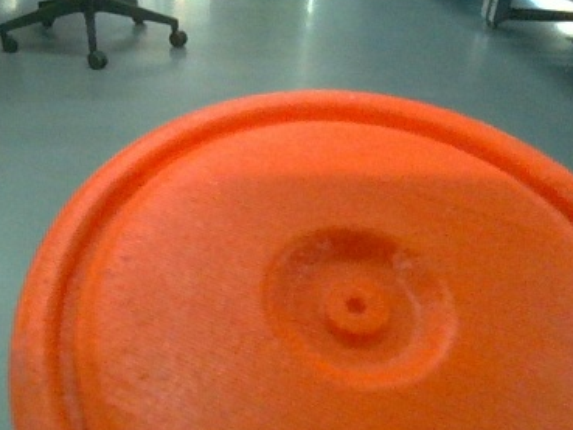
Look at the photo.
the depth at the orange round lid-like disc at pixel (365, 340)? 7.3 centimetres
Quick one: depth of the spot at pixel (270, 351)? 7.1 centimetres
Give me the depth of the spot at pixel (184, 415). 6.7 centimetres
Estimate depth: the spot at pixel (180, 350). 7.1 centimetres
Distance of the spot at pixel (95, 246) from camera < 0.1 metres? yes
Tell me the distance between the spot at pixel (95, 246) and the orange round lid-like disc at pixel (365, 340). 3.4 centimetres
